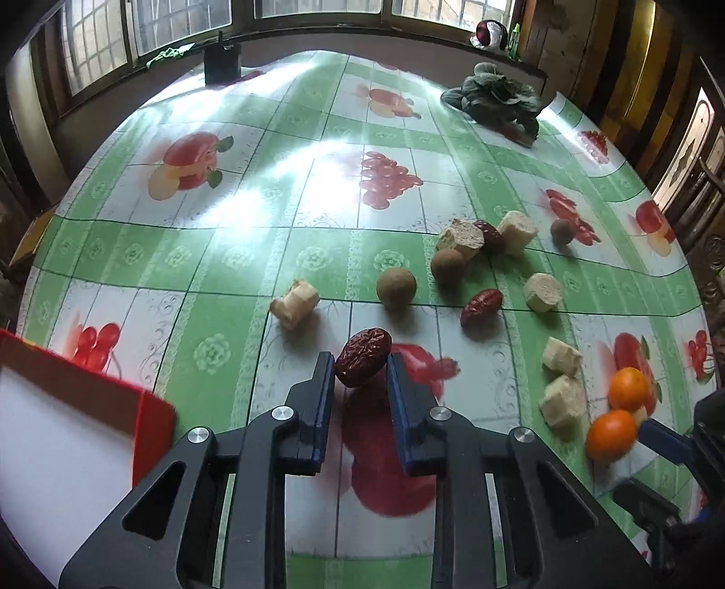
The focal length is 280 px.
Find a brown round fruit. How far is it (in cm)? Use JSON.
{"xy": [395, 288], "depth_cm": 14.7}
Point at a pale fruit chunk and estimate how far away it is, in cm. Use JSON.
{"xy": [295, 302], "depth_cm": 13.3}
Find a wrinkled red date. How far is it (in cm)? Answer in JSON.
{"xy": [364, 357], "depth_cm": 11.6}
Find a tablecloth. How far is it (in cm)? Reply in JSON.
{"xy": [254, 213], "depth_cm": 19.7}
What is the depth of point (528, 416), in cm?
12.4
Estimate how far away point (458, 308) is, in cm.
16.0
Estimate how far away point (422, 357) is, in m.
0.142
